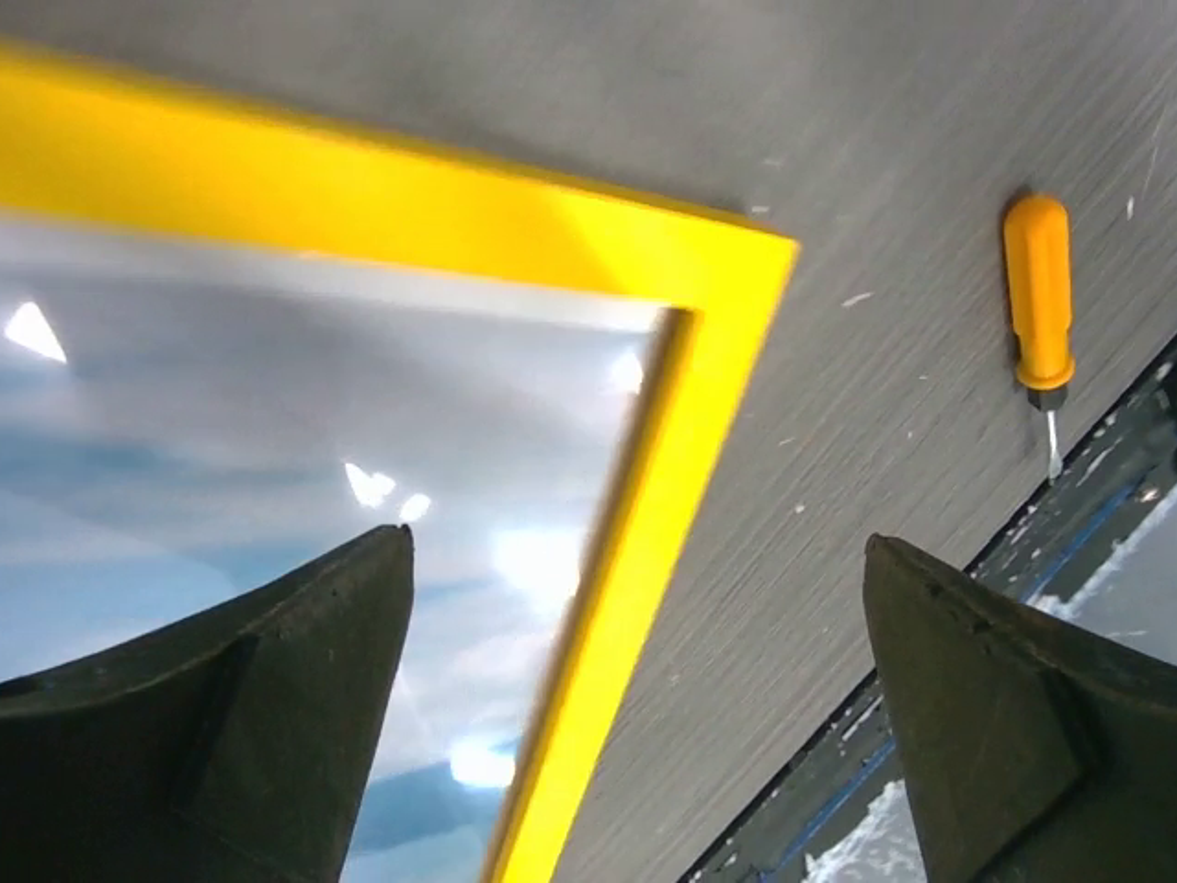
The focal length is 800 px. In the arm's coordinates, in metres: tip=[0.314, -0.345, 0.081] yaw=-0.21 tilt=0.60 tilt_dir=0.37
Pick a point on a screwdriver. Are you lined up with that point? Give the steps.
Screwdriver: at (1036, 238)
Spot straight below the gripper: (517, 409)
Error right in the picture ≈ 0.163 m
Error up in the picture ≈ 0.021 m
Picture right, in the arm's axes = (cos(yaw), sin(yaw)) = (cos(-0.21), sin(-0.21)) = (0.978, -0.208)
Picture up, in the arm's axes = (-sin(yaw), cos(yaw)) = (0.208, 0.978)
Move = error right * picture right + error up * picture up = 0.163 * (0.978, -0.208) + 0.021 * (0.208, 0.978) = (0.164, -0.013) m
Goal = tip + move = (0.314, -0.345) + (0.164, -0.013) = (0.478, -0.358) m
Length of the move = sqrt(0.164^2 + (-0.013)^2) = 0.165 m
Lined up (within 0.02 m)? 0.165 >= 0.02, so no
